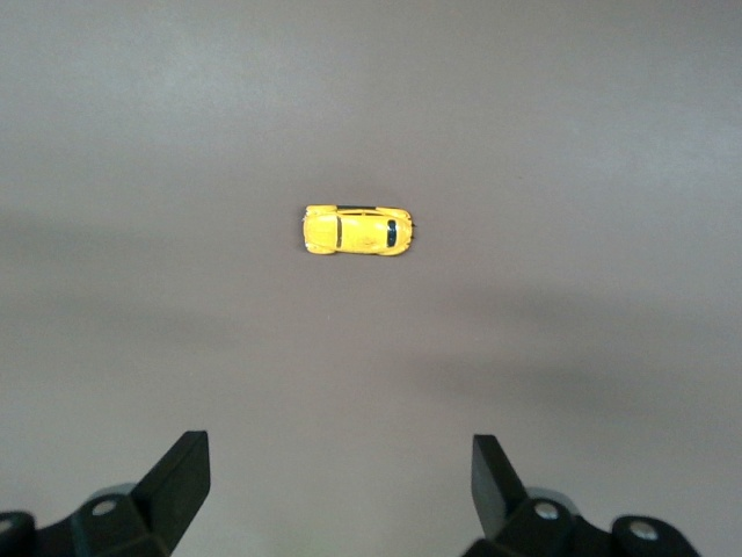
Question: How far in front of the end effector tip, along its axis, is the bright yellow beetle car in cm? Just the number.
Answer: 26.4

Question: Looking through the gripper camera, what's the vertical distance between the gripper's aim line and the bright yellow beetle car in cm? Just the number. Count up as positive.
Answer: +7.7

